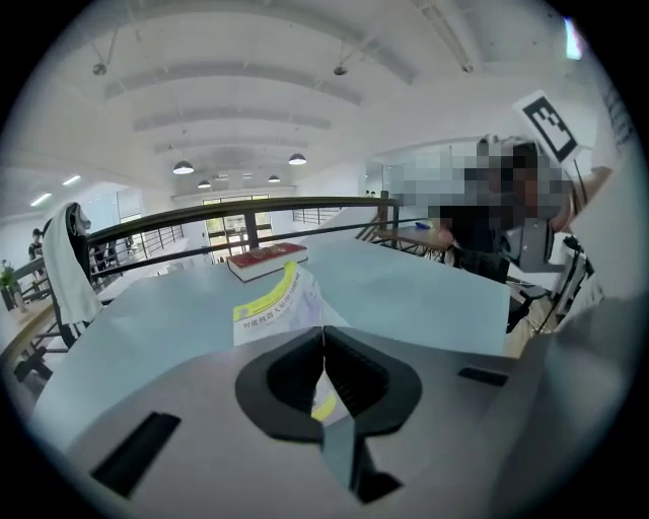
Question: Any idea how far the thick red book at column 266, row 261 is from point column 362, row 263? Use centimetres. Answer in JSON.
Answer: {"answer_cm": 36.8}

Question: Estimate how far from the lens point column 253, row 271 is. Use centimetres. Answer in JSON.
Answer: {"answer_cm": 50.1}

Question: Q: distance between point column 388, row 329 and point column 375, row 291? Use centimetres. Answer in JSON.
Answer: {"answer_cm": 14.2}

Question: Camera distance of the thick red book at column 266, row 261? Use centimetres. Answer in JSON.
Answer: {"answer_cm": 53.4}

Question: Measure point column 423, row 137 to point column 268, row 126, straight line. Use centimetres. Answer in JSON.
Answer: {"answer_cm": 439.0}

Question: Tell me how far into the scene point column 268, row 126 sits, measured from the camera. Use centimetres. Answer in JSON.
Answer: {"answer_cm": 379.9}

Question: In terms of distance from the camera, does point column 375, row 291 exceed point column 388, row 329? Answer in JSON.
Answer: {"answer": true}

